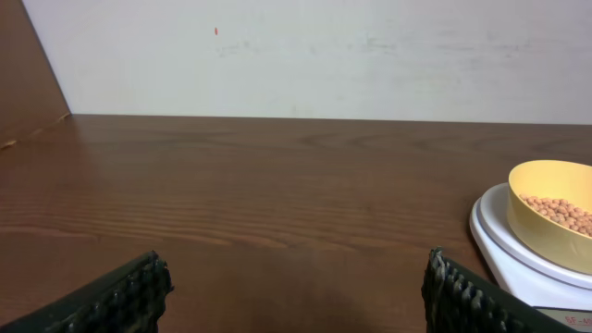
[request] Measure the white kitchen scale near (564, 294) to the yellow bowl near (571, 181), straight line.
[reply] About 120 mm
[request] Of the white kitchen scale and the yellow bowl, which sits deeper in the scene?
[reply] The yellow bowl
